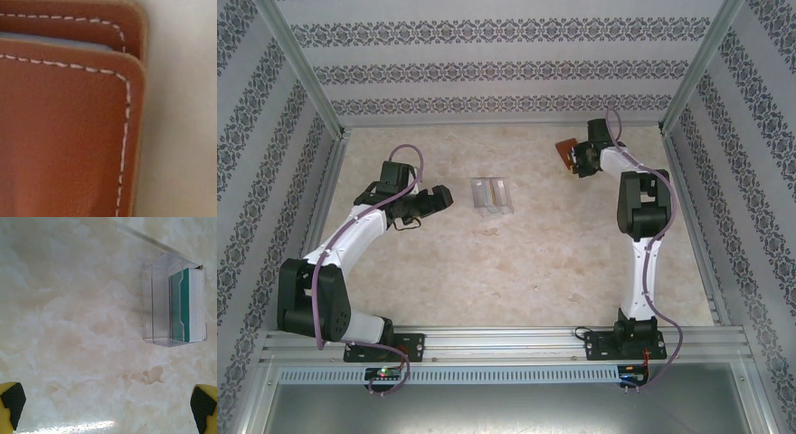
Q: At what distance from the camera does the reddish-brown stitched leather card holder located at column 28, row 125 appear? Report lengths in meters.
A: 0.068 meters
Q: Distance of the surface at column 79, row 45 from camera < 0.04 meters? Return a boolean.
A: False
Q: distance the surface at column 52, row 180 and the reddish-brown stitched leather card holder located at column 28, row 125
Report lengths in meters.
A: 0.012 meters
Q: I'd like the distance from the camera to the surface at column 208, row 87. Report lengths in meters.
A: 0.072 meters
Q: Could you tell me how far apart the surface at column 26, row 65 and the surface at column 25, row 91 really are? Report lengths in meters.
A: 0.005 meters
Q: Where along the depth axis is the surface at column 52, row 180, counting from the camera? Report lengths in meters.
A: 0.072 meters
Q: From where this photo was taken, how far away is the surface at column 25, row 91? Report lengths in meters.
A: 0.065 meters
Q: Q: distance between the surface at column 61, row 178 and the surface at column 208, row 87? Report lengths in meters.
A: 0.033 meters
